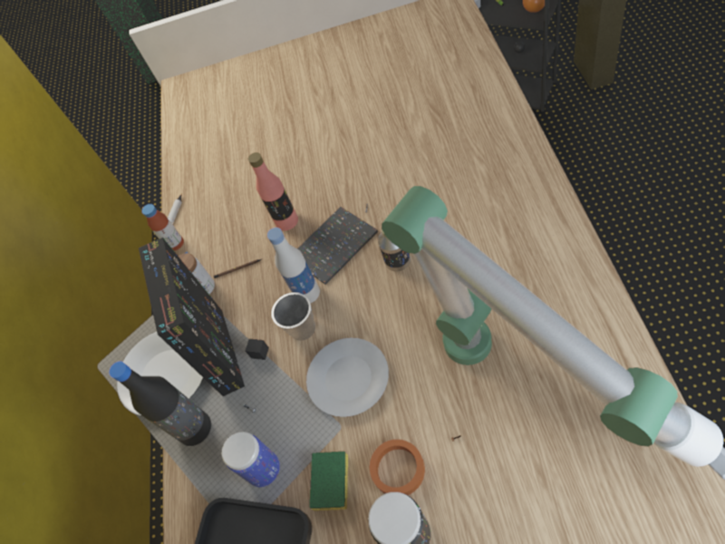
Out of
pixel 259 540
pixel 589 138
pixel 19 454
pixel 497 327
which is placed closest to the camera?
pixel 259 540

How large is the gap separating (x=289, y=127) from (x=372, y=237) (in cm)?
47.5

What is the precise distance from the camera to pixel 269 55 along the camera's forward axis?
1.925m

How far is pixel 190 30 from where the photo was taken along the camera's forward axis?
1.856 metres

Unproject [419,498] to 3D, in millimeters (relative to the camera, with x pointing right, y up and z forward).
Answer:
(102, -409, 1123)

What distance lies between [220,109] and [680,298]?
148.9cm

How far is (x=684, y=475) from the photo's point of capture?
1.052 metres

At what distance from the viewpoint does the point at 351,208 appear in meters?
1.523

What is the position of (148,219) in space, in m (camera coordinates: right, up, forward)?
(-0.511, 0.124, 1.480)

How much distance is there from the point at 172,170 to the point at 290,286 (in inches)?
24.57

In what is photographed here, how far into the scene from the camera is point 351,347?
1.304 m

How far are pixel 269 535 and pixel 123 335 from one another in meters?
1.094

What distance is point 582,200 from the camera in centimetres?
213.6

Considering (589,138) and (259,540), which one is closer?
(259,540)

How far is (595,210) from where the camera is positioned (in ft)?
6.899

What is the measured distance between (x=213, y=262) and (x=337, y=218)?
0.324m

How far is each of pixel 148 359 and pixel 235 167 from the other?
578 millimetres

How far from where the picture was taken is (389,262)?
137.1 centimetres

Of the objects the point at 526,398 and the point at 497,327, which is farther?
the point at 497,327

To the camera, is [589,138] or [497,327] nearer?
[497,327]

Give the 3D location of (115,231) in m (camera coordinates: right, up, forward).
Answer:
(-0.860, 0.140, 2.160)

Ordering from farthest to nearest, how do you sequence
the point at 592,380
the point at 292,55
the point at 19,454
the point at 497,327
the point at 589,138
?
the point at 589,138 > the point at 292,55 > the point at 19,454 > the point at 497,327 > the point at 592,380

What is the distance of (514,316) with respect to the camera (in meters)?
0.905
